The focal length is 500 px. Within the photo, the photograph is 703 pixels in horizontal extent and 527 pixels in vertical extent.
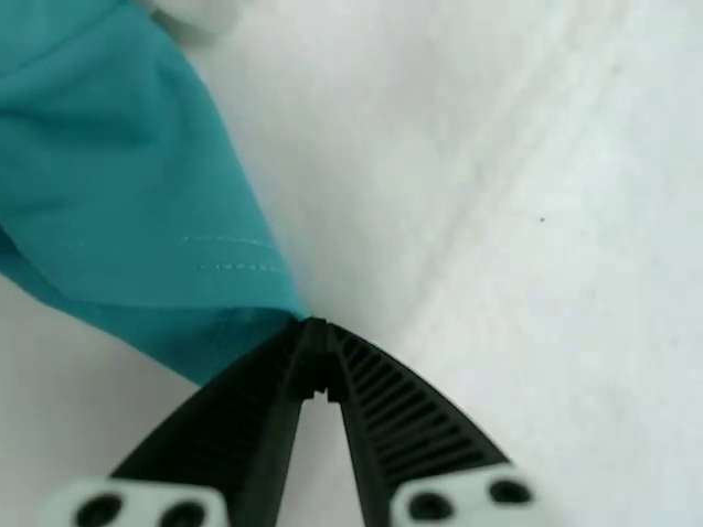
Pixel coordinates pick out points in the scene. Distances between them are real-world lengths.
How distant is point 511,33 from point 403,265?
0.195 feet

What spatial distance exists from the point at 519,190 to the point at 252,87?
70 mm

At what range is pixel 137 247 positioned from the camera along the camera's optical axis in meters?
0.114

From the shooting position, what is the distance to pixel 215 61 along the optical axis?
4.79 inches

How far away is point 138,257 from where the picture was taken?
11.4 cm

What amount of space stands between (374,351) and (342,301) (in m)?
0.020

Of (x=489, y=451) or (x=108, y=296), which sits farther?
(x=108, y=296)

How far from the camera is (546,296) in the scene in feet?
0.409

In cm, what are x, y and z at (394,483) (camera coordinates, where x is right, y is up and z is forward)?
(0.7, -3.5, 8.0)

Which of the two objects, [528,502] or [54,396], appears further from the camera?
[54,396]

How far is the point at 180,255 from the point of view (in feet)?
0.374

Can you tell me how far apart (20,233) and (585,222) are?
13.2 cm

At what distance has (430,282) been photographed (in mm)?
126

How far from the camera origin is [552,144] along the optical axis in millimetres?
119

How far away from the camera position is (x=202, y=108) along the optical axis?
11.5 cm

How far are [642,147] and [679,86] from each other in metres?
0.015

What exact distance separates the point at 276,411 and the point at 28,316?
85 millimetres

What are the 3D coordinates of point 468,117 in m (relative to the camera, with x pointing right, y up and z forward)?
(0.028, 0.035, 0.119)

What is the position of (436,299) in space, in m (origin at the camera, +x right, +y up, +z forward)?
(0.022, -0.009, 0.127)

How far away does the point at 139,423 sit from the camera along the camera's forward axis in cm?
13.9

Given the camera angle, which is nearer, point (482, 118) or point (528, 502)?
point (528, 502)
